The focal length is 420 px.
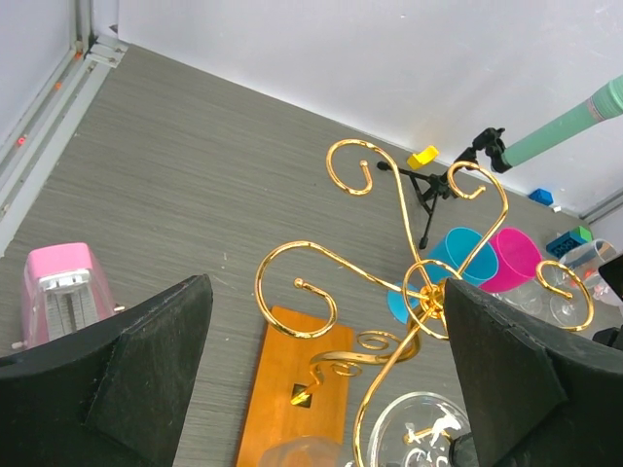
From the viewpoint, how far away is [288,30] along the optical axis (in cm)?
72.6

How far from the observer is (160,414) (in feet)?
0.355

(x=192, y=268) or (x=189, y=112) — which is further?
(x=189, y=112)

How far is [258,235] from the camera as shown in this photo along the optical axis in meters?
0.637

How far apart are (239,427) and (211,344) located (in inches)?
4.05

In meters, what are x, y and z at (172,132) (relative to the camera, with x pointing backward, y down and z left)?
(-0.680, -0.160, 0.220)

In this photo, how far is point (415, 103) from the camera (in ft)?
2.699

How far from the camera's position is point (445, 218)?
821mm

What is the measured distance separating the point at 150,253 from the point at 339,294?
27.2 cm

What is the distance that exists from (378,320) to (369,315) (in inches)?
0.63

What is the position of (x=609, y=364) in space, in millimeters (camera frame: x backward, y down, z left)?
(-69, 22, -51)

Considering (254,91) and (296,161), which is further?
(254,91)

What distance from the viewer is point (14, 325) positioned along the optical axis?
1.518 ft

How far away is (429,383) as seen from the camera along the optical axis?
0.612 m

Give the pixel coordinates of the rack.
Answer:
(408, 292)

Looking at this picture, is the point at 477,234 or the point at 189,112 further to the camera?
the point at 189,112

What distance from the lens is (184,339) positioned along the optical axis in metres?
0.125

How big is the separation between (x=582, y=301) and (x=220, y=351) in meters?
0.755
